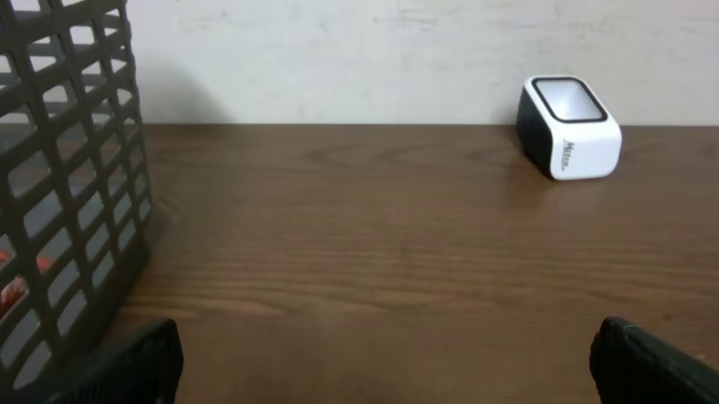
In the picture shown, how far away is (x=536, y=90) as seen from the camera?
1.641 ft

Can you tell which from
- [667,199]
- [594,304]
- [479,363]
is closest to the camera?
[479,363]

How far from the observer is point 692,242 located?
39.3 cm

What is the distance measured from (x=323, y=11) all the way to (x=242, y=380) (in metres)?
0.434

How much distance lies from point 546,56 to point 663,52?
16.8 cm

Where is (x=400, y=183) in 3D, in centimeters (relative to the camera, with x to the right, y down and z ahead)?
(4.7, -2.1, 48.1)

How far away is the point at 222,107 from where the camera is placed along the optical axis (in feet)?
1.971

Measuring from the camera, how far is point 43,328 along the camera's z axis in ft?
0.755

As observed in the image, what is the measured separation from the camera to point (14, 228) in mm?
199

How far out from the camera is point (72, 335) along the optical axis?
261mm

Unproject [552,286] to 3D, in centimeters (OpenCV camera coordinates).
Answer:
(15.8, 6.8, 34.5)

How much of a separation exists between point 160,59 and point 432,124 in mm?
372

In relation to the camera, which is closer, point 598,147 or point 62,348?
point 62,348

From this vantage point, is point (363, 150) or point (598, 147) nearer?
point (598, 147)

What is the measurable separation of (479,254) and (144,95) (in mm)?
485

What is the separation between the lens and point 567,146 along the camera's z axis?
0.457 meters

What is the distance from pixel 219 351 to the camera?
298mm

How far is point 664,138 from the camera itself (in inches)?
23.12

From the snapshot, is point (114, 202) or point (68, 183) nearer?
point (68, 183)

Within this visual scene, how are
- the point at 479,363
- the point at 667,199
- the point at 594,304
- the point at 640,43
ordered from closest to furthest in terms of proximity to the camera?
the point at 479,363 < the point at 594,304 < the point at 667,199 < the point at 640,43

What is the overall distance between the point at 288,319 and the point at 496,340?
14.9cm

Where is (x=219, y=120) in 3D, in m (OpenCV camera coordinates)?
(-0.194, -0.114, 0.611)

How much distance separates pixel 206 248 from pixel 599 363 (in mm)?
350
